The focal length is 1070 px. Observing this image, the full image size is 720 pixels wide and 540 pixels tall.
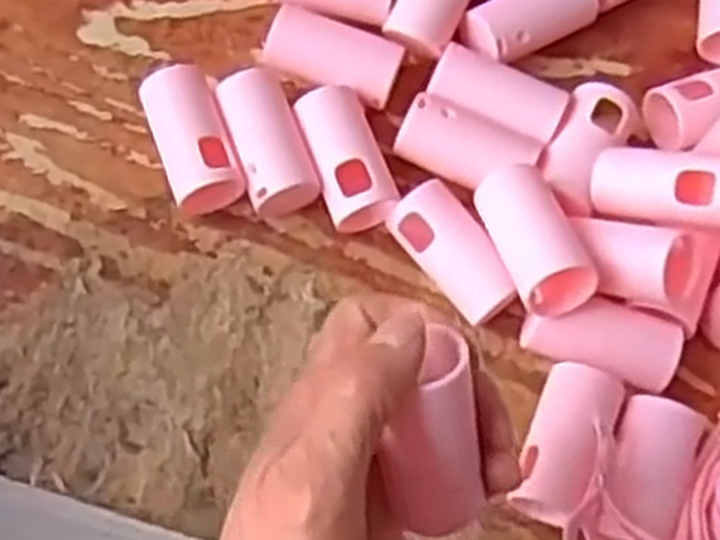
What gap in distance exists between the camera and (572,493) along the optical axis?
0.431m

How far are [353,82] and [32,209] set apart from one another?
157mm

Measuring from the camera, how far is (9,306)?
0.458 metres

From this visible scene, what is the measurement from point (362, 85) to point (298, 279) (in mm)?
95

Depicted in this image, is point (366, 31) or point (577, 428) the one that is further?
point (366, 31)

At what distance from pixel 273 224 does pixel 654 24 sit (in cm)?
22.4

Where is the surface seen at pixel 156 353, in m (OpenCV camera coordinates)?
(-0.088, 0.036, 0.460)

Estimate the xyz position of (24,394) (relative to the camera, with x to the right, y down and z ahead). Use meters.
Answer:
(-0.141, 0.052, 0.447)

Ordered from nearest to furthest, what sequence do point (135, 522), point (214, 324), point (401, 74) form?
point (135, 522) < point (214, 324) < point (401, 74)

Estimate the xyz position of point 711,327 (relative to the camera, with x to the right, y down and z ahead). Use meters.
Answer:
(0.154, 0.025, 0.484)

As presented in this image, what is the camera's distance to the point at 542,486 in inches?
17.03

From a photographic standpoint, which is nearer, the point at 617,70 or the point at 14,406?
the point at 14,406

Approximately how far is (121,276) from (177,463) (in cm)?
8.7

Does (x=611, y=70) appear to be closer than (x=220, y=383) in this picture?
No

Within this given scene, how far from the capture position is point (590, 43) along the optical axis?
0.548m

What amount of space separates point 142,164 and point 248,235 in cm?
6.0

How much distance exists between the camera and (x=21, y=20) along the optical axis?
1.668 ft

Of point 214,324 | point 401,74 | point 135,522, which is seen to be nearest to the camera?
point 135,522

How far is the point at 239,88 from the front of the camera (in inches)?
18.99

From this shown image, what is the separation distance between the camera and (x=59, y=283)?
46.5cm

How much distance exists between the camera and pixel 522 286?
442 millimetres

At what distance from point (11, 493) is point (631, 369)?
0.848 feet

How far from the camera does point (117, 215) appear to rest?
1.573ft
